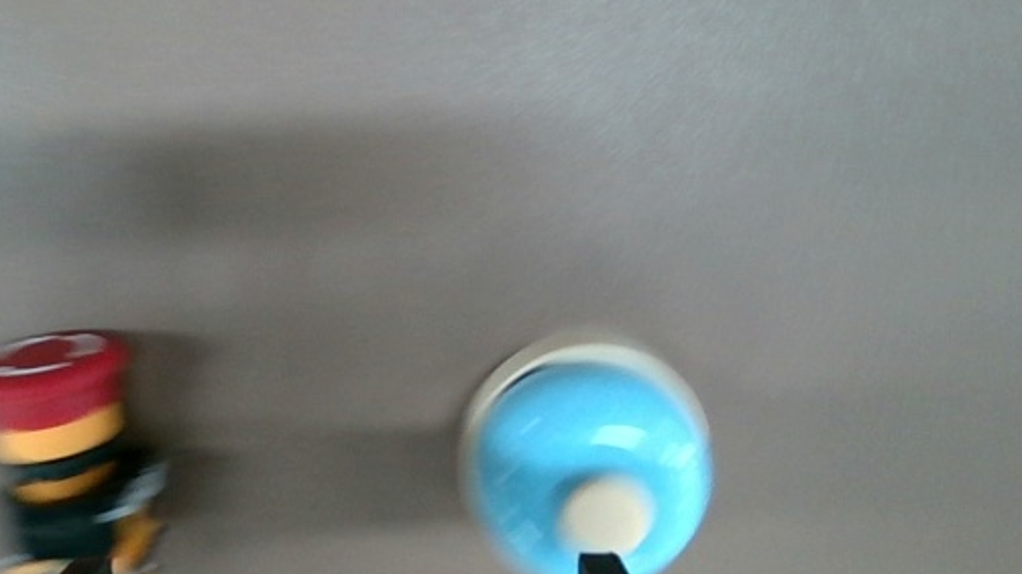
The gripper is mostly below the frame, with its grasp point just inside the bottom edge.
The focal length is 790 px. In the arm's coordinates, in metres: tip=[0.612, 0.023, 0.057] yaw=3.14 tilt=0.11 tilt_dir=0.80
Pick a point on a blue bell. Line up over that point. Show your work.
Blue bell: pixel (587, 473)
Going straight down, the gripper lands at: (374, 450)
Error right in the image ≈ 0.054 m
Error up in the image ≈ 0.009 m, after correcting for the viewing angle (in raw pixels, the point is below the landing spot)
Image right, in the arm's axes = (cos(yaw), sin(yaw)) = (cos(3.14), sin(3.14)) = (-1.000, 0.002)
Image up, in the arm's axes = (-sin(yaw), cos(yaw)) = (-0.002, -1.000)
Move = error right * image right + error up * image up = 0.054 * (-1.000, 0.002) + 0.009 * (-0.002, -1.000) = (-0.054, -0.009) m
Target = tip + move = (0.612, 0.023) + (-0.054, -0.009) = (0.558, 0.014) m
Distance to move = sqrt((-0.054)^2 + (-0.009)^2) = 0.055 m
Lined up before moving (within 0.02 m)? 0.055 >= 0.02, so no
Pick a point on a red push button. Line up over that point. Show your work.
Red push button: pixel (58, 463)
Going straight down, the gripper lands at: (374, 450)
Error right in the image ≈ -0.077 m
Error up in the image ≈ 0.008 m
Image right, in the arm's axes = (cos(yaw), sin(yaw)) = (cos(3.14), sin(3.14)) = (-1.000, 0.002)
Image up, in the arm's axes = (-sin(yaw), cos(yaw)) = (-0.002, -1.000)
Move = error right * image right + error up * image up = -0.077 * (-1.000, 0.002) + 0.008 * (-0.002, -1.000) = (0.077, -0.008) m
Target = tip + move = (0.612, 0.023) + (0.077, -0.008) = (0.689, 0.015) m
Distance to move = sqrt(0.077^2 + (-0.008)^2) = 0.077 m
Lined up before moving (within 0.02 m)? 0.077 >= 0.02, so no
